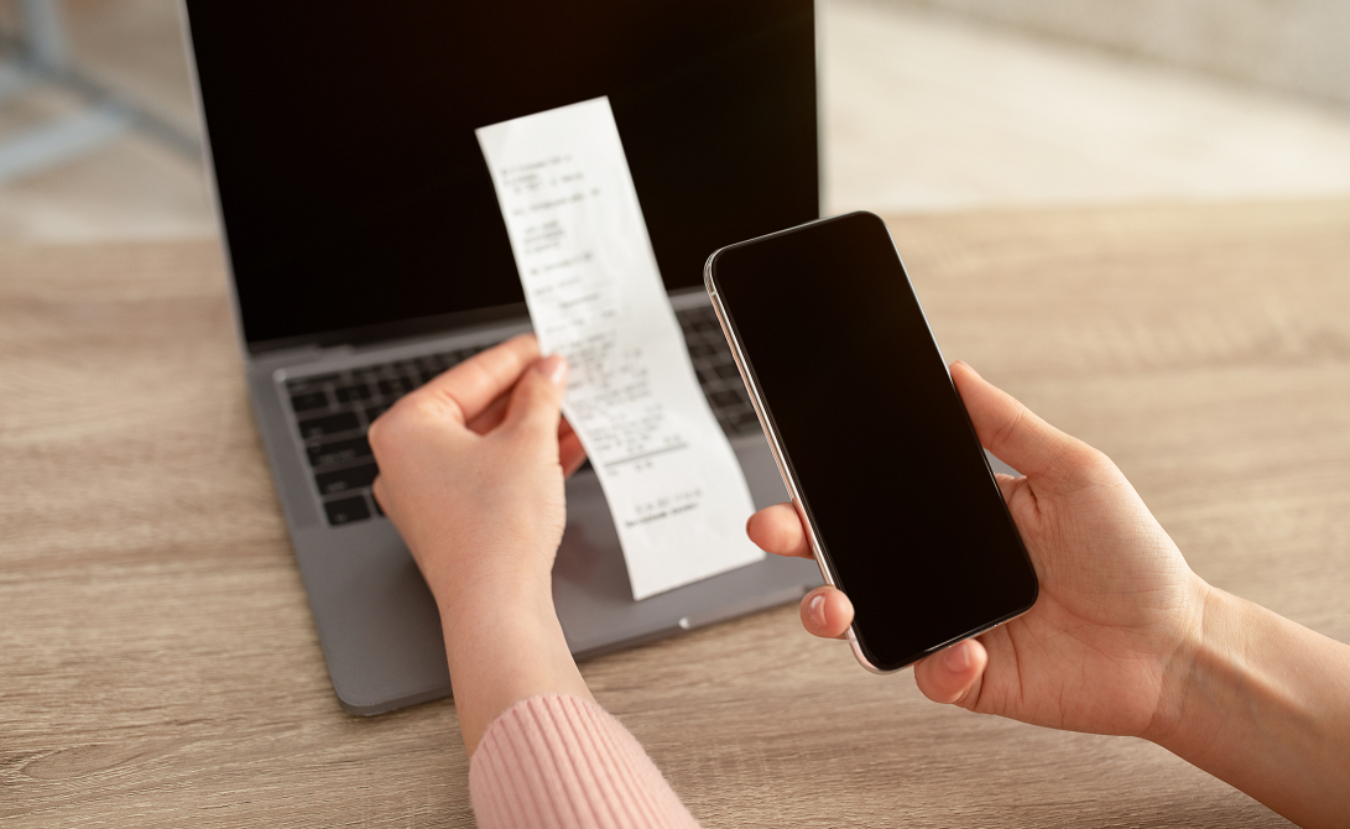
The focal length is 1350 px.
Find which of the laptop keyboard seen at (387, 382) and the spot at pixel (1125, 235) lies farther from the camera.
spot at pixel (1125, 235)
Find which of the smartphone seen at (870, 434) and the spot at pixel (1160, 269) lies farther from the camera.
spot at pixel (1160, 269)
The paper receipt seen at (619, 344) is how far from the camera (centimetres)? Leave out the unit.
52.5
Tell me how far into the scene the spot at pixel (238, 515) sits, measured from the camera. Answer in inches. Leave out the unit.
21.0
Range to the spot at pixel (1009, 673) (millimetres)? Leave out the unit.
469
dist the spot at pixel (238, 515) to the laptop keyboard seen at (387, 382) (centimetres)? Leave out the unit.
8.8
